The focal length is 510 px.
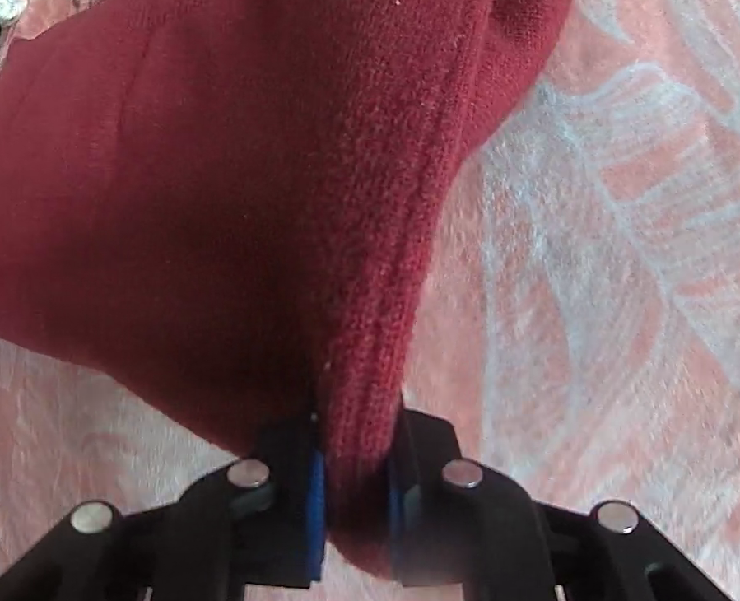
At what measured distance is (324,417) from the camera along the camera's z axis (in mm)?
98

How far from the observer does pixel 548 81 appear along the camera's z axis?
17.8 centimetres

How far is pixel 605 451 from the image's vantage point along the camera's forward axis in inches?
6.38

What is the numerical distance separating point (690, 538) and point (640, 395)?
62 millimetres

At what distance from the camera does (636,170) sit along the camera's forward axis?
0.536 ft

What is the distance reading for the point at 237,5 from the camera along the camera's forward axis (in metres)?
0.20

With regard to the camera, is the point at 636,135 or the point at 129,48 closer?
the point at 636,135

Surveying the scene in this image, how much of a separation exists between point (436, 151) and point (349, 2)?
0.237ft

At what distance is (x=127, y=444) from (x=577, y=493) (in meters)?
0.24

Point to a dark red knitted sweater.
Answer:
(228,127)

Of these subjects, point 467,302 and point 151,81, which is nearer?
point 467,302

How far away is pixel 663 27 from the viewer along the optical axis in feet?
0.52

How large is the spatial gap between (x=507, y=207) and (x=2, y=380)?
417 millimetres

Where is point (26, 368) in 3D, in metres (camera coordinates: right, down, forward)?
(-0.267, 0.059, 0.327)

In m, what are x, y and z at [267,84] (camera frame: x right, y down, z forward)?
(-0.039, -0.083, 0.179)

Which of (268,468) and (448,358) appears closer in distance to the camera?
(268,468)

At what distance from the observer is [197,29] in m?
0.21

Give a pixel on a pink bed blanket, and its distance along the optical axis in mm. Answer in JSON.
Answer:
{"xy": [720, 209], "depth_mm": 149}

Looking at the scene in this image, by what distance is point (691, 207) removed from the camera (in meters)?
0.15
